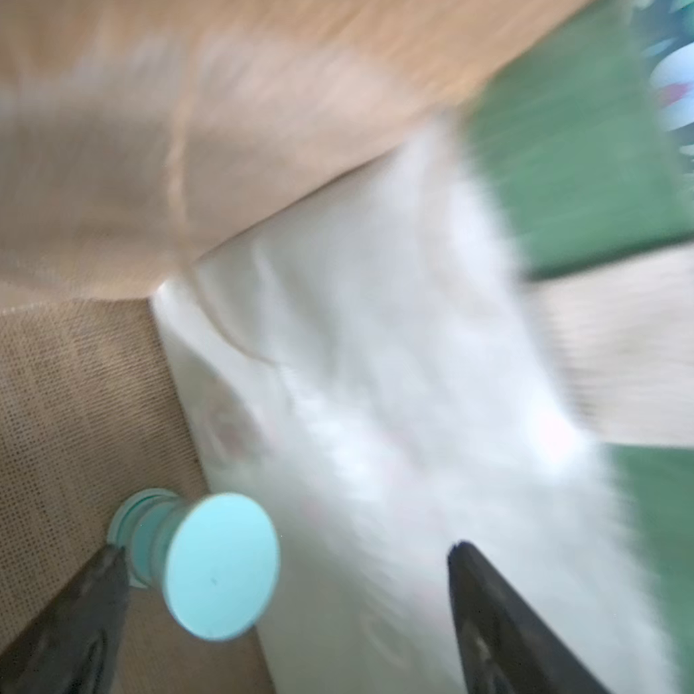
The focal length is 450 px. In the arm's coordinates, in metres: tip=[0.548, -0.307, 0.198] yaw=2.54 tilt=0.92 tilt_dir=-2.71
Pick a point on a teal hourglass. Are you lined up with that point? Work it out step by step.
Teal hourglass: at (211, 564)
Going straight down, the gripper lands at: (111, 498)
Gap right in the image ~ 0.013 m
Gap up in the image ~ -0.014 m
Image right, in the arm's axes = (cos(yaw), sin(yaw)) = (cos(2.54), sin(2.54)) = (-0.824, 0.566)
Image up, in the arm's axes = (-sin(yaw), cos(yaw)) = (-0.566, -0.824)
Move = gap right * image right + gap up * image up = 0.013 * (-0.824, 0.566) + (-0.014) * (-0.566, -0.824) = (-0.003, 0.019) m
New position = tip + move = (0.548, -0.307) + (-0.003, 0.019) = (0.545, -0.288) m
Distance to move = sqrt((-0.003)**2 + 0.019**2) = 0.019 m
Lined up (within 0.02 m)? 0.019 < 0.02, so yes
